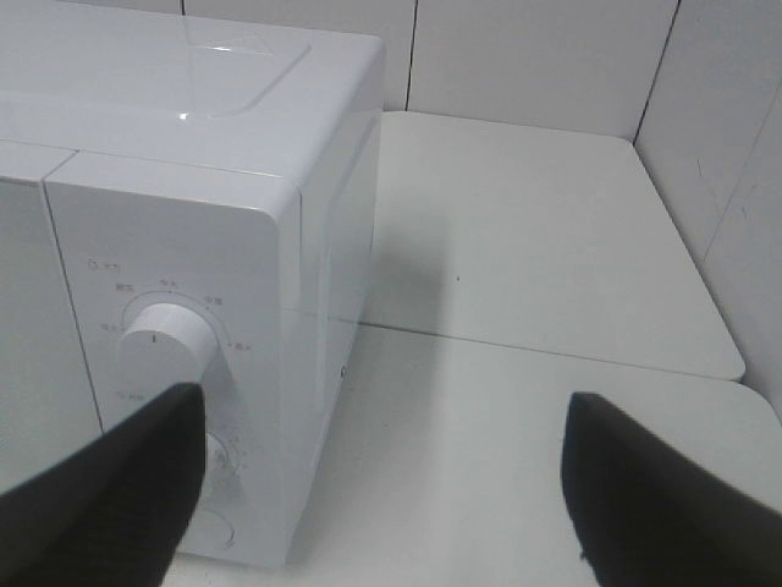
How far should you strafe to line up with the round button seen at (169, 345) in cm? Return JSON. Use signs: + is right. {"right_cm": -8.6}
fingertips—the microwave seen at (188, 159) distance in cm? Return JSON. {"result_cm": 17.2}
How far ahead, along the approach direction, is the round button seen at (169, 345) from the gripper fingers in cm? Return JSON. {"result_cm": 11.8}
